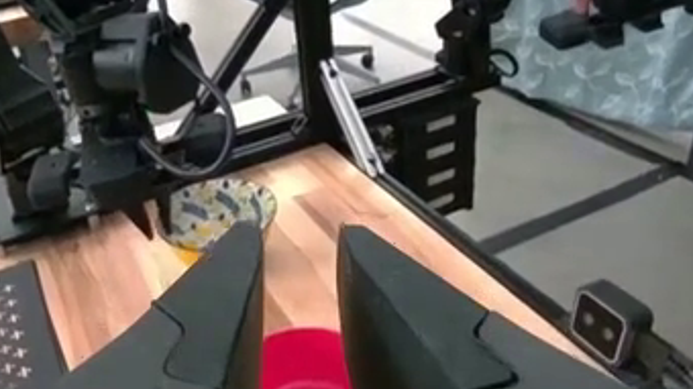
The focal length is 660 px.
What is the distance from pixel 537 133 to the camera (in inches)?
97.13

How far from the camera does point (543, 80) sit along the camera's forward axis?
2672 mm

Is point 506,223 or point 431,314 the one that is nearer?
point 431,314

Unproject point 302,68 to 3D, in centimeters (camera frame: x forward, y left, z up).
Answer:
(81.8, 5.6, 15.8)

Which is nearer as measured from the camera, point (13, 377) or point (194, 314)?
point (194, 314)

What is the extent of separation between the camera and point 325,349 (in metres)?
0.532

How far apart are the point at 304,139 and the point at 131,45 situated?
398 millimetres

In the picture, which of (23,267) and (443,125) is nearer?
(23,267)

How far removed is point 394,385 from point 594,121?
8.536 ft

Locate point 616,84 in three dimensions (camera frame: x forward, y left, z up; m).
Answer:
(2.377, -0.910, 0.381)

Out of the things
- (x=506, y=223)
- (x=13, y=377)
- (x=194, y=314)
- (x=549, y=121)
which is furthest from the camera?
(x=549, y=121)

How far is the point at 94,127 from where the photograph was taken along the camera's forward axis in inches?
21.31

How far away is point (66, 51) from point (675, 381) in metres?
0.515

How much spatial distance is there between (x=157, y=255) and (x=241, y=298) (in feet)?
2.092

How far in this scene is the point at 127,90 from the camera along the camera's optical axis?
49.4 centimetres

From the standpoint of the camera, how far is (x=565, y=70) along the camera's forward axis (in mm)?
2559

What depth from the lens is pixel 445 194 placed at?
100.7 cm

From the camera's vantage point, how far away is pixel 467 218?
6.715ft

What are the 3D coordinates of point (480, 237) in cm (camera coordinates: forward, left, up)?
(196.9, -37.1, -11.8)

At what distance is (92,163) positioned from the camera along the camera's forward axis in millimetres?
535

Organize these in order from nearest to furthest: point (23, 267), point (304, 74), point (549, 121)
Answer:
point (23, 267) → point (304, 74) → point (549, 121)

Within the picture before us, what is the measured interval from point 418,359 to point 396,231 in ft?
2.069
